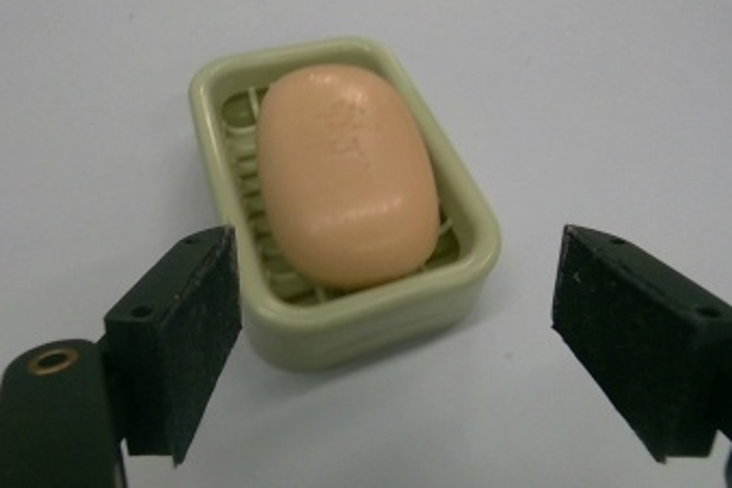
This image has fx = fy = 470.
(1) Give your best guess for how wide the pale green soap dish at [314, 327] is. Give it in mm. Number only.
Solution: 80
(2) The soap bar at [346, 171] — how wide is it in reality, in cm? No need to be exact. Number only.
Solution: 5
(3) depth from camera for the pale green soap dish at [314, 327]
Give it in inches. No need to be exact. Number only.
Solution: 5
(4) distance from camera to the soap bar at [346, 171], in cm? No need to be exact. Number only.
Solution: 14
